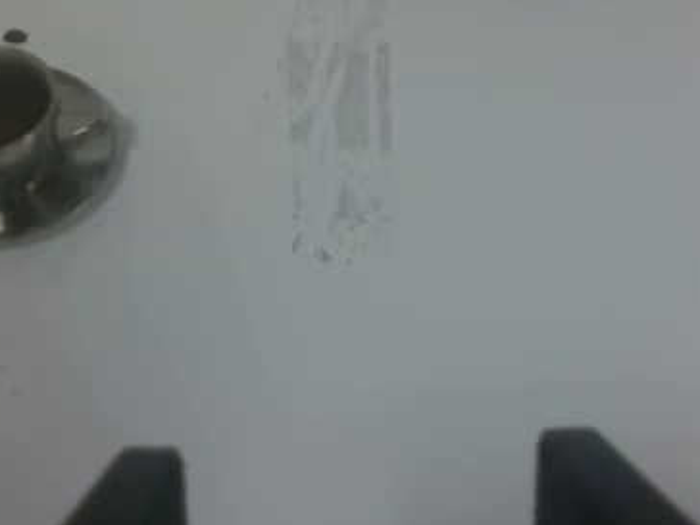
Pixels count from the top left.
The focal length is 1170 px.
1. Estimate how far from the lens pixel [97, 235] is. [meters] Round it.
Its depth is about 0.43m.
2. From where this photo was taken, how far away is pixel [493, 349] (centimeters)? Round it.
Its depth is about 42cm.
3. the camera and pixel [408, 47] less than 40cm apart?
no
